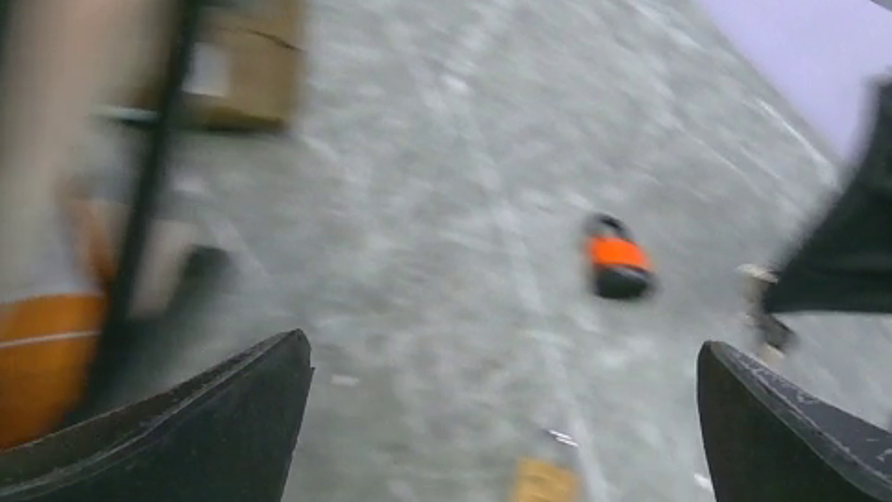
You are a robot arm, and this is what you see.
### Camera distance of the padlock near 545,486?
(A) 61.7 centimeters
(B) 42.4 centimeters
(B) 42.4 centimeters

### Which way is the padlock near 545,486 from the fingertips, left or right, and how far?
right 1.4 centimeters

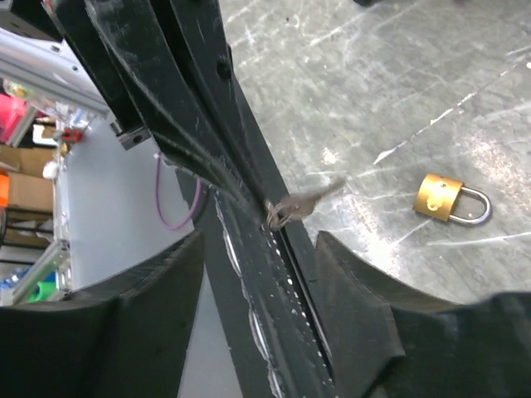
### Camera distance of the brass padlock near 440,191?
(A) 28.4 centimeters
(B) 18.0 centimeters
(A) 28.4 centimeters

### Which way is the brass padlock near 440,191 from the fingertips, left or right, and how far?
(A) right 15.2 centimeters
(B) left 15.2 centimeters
(A) right 15.2 centimeters

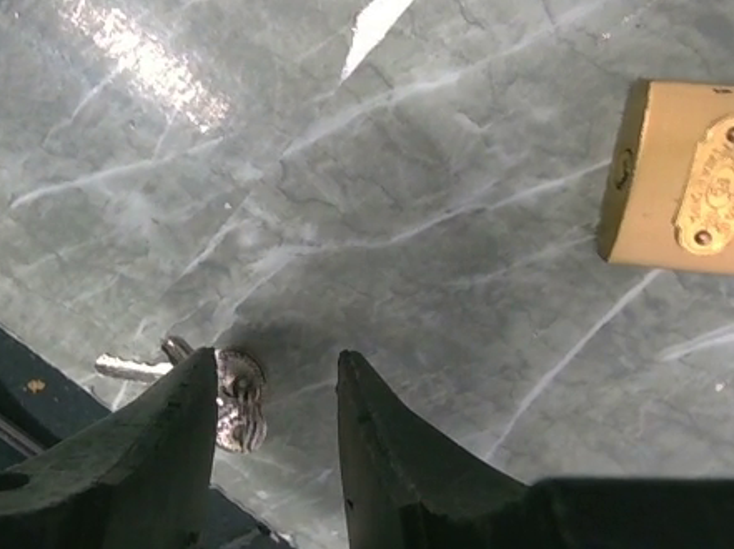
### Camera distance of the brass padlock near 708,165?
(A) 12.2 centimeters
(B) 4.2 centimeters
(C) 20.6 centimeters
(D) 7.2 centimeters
(A) 12.2 centimeters

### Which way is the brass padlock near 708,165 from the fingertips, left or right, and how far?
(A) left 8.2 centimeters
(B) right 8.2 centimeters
(B) right 8.2 centimeters

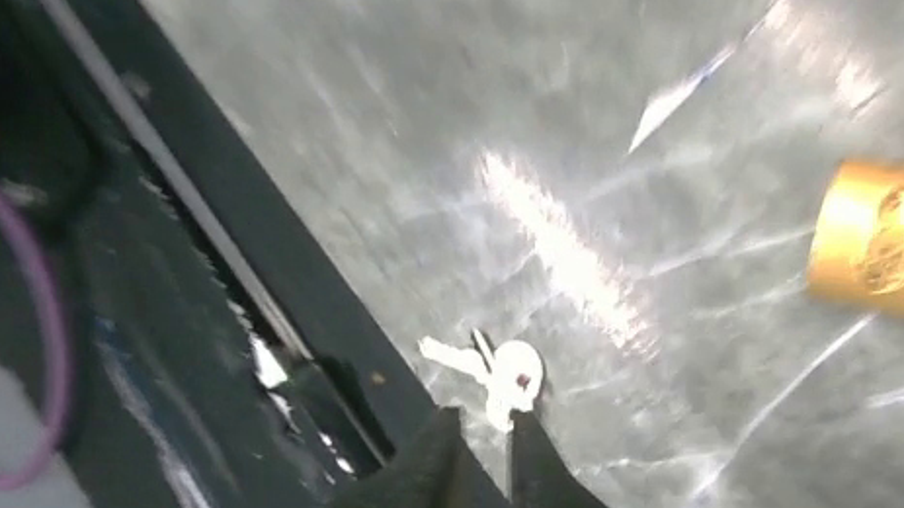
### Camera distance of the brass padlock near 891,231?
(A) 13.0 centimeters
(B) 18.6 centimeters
(B) 18.6 centimeters

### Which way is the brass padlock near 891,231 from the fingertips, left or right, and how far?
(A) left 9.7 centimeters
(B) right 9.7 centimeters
(B) right 9.7 centimeters

